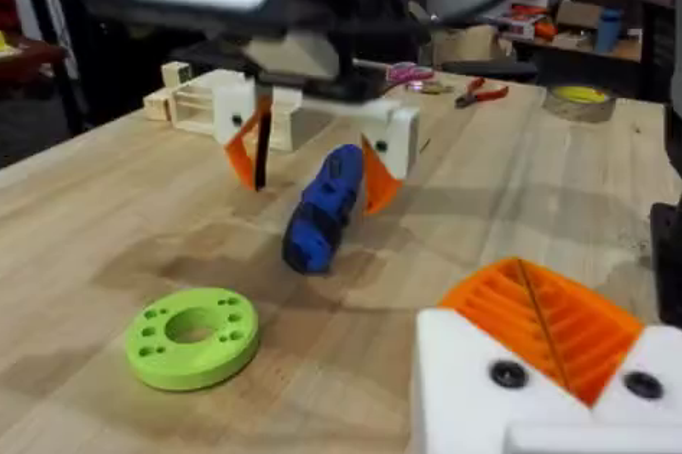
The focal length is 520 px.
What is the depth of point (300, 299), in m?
0.43
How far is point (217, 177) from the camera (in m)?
0.60
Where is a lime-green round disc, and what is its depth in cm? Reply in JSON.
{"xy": [192, 333], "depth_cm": 38.5}
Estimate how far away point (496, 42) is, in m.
1.53
